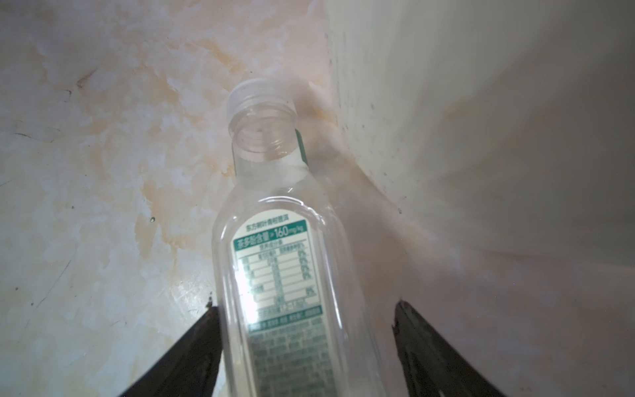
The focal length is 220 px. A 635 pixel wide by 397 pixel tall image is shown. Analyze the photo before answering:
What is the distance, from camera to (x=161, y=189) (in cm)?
15.9

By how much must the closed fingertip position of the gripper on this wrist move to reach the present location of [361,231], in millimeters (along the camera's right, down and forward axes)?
(34, -26, 43)

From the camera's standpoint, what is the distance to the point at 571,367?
0.365 ft

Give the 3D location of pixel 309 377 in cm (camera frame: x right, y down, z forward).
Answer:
(0.0, 5.9, 7.4)

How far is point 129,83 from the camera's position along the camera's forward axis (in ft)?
0.608

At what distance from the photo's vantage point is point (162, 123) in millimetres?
172

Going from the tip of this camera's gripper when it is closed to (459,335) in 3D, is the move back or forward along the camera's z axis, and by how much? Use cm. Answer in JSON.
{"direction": "forward", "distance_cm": 2.5}

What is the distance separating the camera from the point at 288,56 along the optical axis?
175 millimetres

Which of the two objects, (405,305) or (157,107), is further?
(157,107)

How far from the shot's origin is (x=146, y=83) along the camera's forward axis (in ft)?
0.601

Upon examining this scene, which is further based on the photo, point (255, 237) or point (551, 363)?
point (551, 363)

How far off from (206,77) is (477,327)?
0.238 metres

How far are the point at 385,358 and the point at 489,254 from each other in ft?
0.264

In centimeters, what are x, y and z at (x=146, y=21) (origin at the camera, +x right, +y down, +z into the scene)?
(-14.6, -14.2, 20.1)

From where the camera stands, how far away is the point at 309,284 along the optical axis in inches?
3.10

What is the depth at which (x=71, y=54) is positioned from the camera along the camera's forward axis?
7.91 inches

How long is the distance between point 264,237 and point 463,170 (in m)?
0.067

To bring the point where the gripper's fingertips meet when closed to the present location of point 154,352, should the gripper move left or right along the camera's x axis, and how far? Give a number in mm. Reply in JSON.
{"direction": "left", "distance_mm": 91}

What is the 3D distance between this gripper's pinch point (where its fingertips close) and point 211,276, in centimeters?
7.6

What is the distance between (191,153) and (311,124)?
3.52 inches

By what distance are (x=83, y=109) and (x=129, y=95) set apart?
0.041 meters

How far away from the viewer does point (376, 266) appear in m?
0.131

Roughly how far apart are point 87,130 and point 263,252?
199 millimetres

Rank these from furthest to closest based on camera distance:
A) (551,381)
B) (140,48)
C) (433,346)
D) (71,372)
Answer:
(140,48) → (71,372) → (551,381) → (433,346)

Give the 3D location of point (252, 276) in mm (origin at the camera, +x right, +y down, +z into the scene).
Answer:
(-20, 29, 79)

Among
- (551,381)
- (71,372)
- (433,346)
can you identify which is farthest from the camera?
(71,372)

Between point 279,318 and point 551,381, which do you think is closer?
point 279,318
